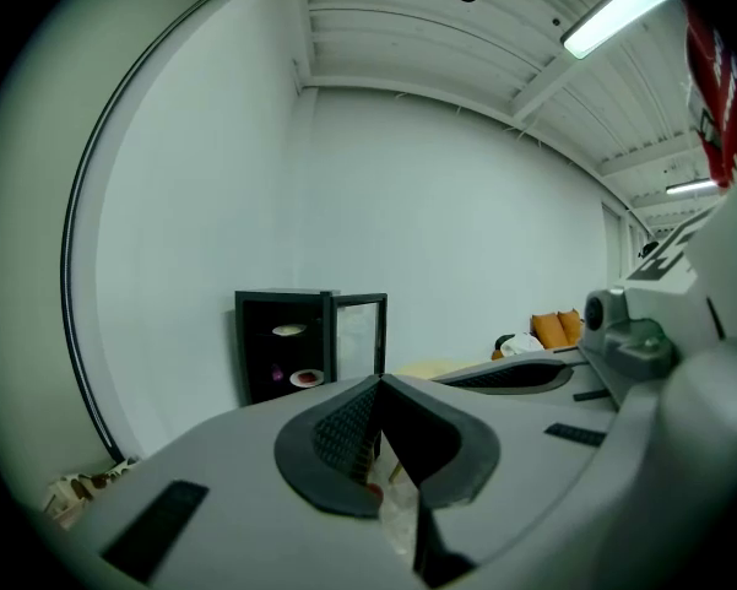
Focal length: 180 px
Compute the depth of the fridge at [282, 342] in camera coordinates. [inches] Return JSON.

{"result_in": 29.9}

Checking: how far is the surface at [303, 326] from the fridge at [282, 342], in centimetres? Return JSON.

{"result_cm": 12.1}

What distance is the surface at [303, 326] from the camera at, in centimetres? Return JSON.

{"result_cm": 76.3}

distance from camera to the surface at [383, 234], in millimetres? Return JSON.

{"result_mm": 1280}

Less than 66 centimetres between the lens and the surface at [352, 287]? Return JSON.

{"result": false}

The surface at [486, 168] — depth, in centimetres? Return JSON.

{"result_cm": 128.4}

